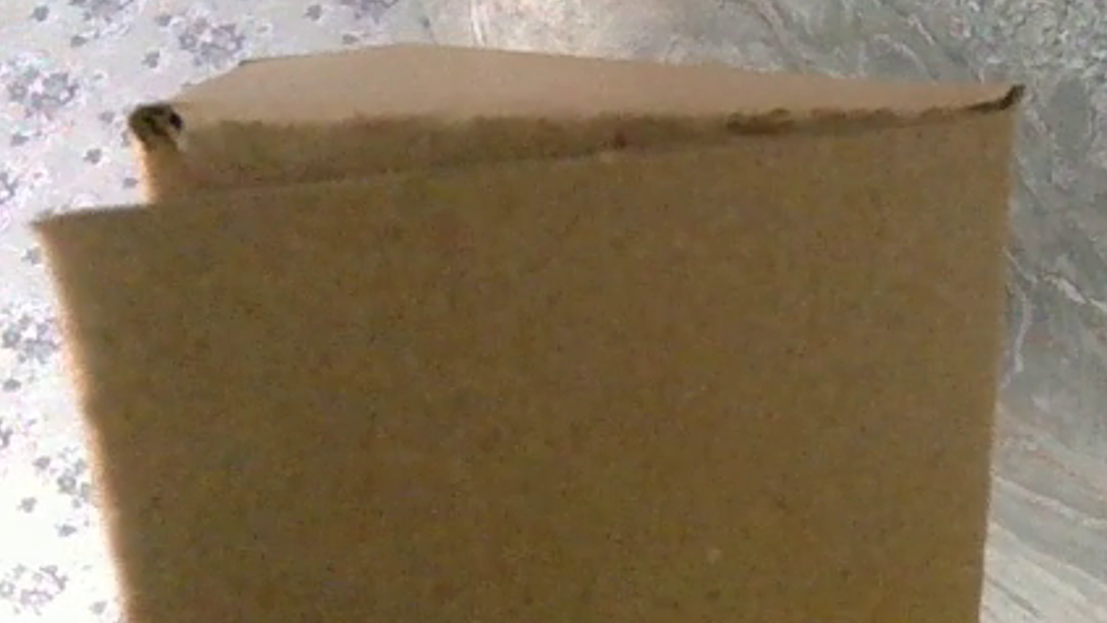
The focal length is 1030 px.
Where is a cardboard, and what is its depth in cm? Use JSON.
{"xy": [535, 399], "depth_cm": 5.1}
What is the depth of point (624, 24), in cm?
37.2
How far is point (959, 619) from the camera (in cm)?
6.2
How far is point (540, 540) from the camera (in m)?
0.053
